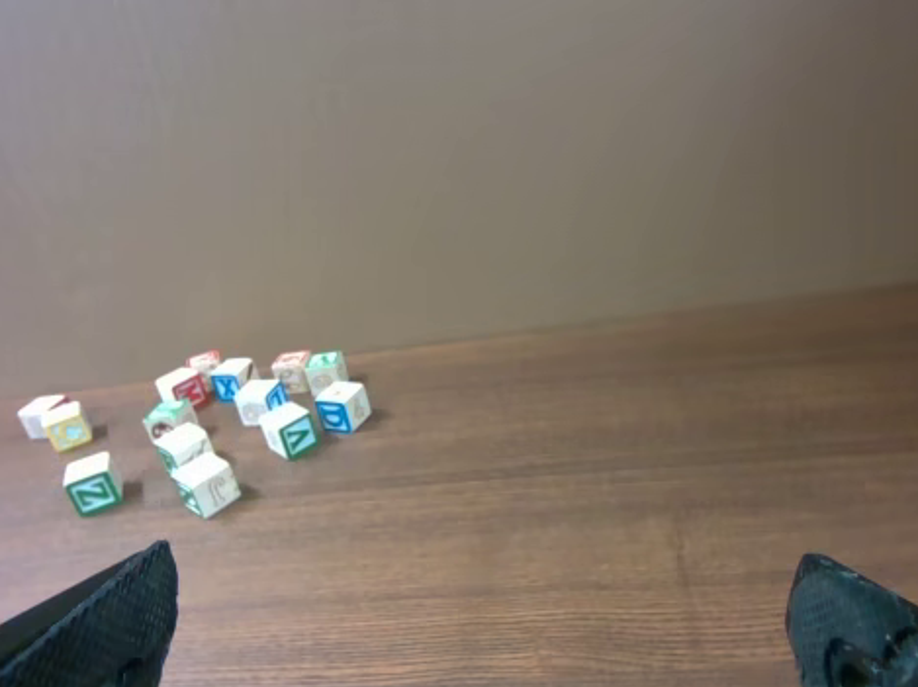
distance the red-edged pale cube near (179,384) to the green-marked cube near (286,423) ... 17 cm
the green-marked cube near (286,423) width estimate ... 4 cm
the plain cube near (204,480) or the red-edged pale cube near (179,384) farther away ... the red-edged pale cube
